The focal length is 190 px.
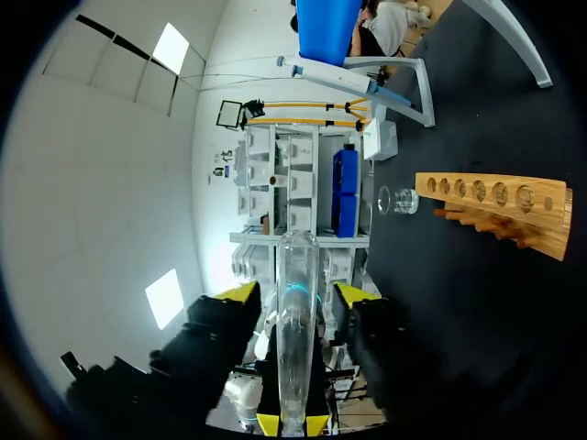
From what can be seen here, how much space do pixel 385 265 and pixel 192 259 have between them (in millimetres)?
2708

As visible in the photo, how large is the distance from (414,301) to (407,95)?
0.501 metres

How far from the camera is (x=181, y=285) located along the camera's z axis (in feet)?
7.127

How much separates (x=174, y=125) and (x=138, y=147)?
677 mm

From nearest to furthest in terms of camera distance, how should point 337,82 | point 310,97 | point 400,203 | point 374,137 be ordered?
1. point 337,82
2. point 400,203
3. point 374,137
4. point 310,97

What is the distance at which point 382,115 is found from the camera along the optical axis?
1.565ft

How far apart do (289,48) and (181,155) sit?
214.9 centimetres

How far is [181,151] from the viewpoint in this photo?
209.6 cm

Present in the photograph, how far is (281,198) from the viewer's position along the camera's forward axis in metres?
2.257

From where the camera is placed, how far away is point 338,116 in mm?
2138

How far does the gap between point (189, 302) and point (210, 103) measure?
2.899 meters

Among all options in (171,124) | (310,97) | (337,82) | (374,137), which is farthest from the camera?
(310,97)

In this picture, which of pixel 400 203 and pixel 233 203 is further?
pixel 233 203

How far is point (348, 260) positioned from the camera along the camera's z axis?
1864mm

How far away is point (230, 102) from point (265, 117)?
0.704 m

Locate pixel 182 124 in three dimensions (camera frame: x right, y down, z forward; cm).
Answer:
(-150.6, -118.3, 202.5)

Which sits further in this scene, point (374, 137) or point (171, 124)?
point (171, 124)

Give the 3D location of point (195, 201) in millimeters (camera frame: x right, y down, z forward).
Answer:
(-1438, -182, 2474)

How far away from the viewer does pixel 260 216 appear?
2.391m

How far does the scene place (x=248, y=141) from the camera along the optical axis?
1776 mm

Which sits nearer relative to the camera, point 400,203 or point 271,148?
point 400,203

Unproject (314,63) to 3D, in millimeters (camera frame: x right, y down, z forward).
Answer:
(25, -224, 224)

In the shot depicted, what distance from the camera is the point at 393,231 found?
0.515 m
